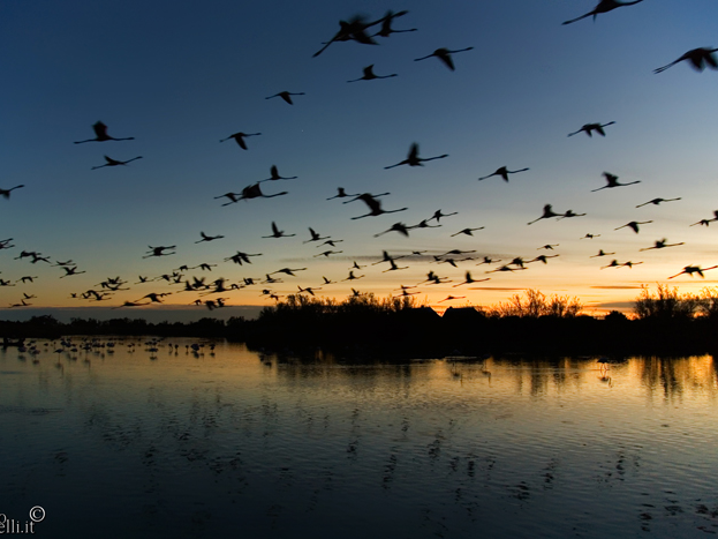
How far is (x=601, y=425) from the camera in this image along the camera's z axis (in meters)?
23.4

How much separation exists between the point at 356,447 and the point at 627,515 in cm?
819

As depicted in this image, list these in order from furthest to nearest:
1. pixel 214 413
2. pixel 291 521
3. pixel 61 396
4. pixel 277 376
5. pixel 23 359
pixel 23 359
pixel 277 376
pixel 61 396
pixel 214 413
pixel 291 521

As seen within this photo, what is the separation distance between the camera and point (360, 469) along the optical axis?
16.7 meters

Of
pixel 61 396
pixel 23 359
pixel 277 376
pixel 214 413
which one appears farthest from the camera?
pixel 23 359

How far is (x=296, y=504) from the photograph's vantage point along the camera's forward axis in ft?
46.0

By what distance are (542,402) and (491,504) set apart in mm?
15641

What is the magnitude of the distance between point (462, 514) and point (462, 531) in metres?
0.92

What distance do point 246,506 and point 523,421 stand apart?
528 inches

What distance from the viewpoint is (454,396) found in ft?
99.2

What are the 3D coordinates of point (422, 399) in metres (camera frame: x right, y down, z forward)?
(3.05, 6.29, 28.75)

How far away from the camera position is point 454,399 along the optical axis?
28986 millimetres

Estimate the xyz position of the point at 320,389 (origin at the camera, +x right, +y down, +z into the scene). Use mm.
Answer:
(-2057, 6466, 31992)

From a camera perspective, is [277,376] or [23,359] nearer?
[277,376]

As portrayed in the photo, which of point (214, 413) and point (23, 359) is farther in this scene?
point (23, 359)

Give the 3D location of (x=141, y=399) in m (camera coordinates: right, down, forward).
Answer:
(-10.37, 6.20, 28.05)

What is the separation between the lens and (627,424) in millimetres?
23665

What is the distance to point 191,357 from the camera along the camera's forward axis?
192ft

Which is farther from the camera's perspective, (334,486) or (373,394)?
(373,394)

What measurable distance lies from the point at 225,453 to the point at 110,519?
557cm

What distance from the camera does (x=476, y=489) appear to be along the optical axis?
50.1 ft

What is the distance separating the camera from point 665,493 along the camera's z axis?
15.3m

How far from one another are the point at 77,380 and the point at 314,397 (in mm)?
16523
